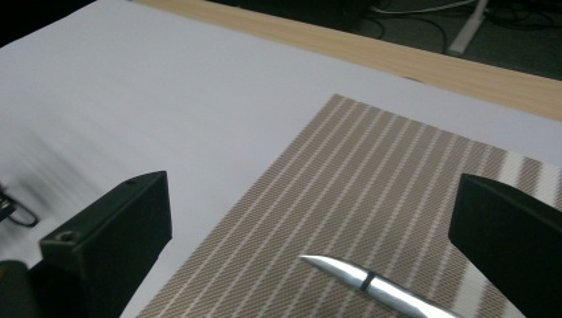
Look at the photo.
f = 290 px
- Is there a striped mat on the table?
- Yes, a striped mat is lying on the table.
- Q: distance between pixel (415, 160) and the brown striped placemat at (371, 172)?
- In the real scene, pixel (415, 160) and the brown striped placemat at (371, 172) are separated by 3.7 cm, point to point.
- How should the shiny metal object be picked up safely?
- Gently, keeping clear of its pointed tip.
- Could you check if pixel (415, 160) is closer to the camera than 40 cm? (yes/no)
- yes
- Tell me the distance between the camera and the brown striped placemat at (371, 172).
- The photo places the brown striped placemat at (371, 172) at a depth of 22.5 cm.
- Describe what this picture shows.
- Two dark gripper fingers reach over a white table with a brown striped mat, on which lies a shiny, pointed metal object that looks like a knife.
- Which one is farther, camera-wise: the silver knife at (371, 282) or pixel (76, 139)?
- Seen from the camera, of the silver knife at (371, 282) and pixel (76, 139) the further one is pixel (76, 139).
